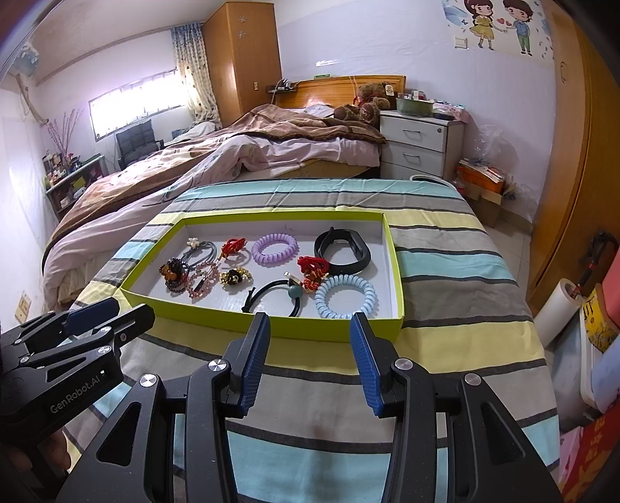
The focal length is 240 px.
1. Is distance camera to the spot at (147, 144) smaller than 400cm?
yes
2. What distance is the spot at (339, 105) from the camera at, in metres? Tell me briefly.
The depth of the spot at (339, 105) is 1.669m.
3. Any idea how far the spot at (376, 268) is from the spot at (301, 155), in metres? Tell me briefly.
The distance of the spot at (376, 268) from the spot at (301, 155) is about 0.888m.
